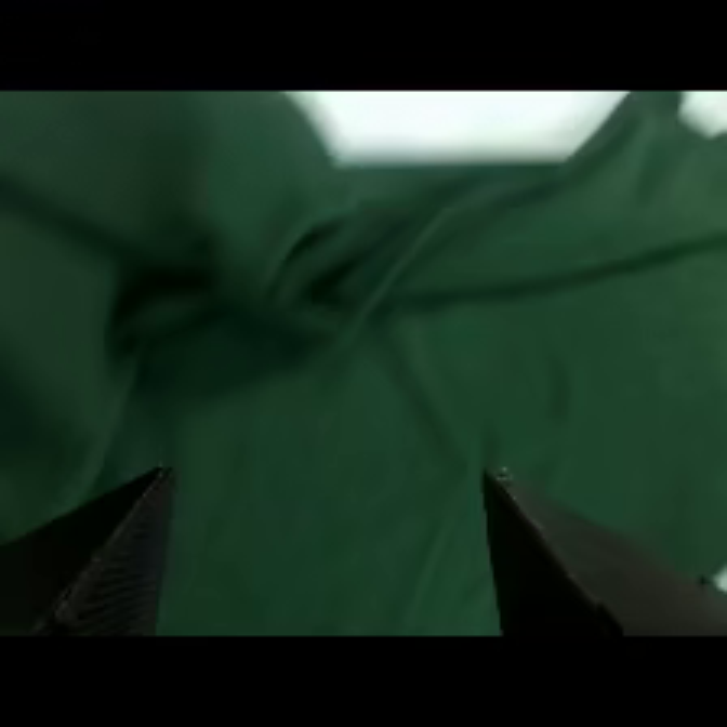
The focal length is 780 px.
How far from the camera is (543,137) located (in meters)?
0.420
